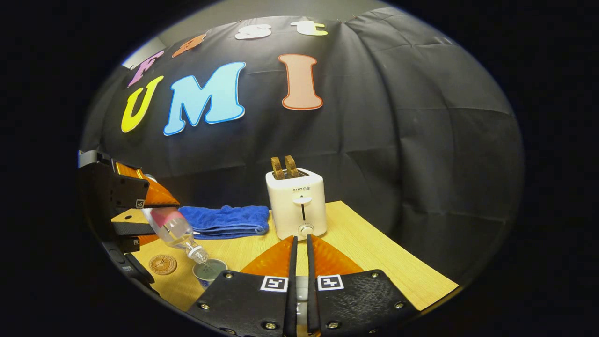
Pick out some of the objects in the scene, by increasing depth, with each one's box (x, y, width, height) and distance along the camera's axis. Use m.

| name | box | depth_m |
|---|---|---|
| white toaster | [266, 168, 61, 73] | 0.307 |
| blue towel | [179, 205, 90, 34] | 0.379 |
| colorful letter cutout | [163, 62, 83, 74] | 0.426 |
| colorful letter cutout | [278, 54, 45, 56] | 0.514 |

